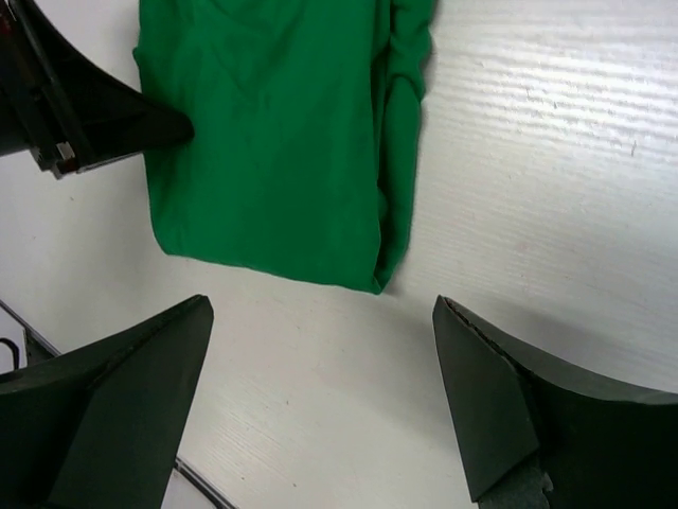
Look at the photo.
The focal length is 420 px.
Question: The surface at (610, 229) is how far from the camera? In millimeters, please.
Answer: 184 mm

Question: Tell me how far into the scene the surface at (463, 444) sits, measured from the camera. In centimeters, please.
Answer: 11.6 cm

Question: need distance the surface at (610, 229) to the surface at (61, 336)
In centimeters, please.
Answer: 58.5 cm

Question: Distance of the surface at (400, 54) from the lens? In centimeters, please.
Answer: 21.2 cm

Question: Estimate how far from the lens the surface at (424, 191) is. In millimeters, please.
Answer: 229 mm

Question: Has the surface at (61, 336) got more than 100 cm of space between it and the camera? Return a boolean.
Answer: False

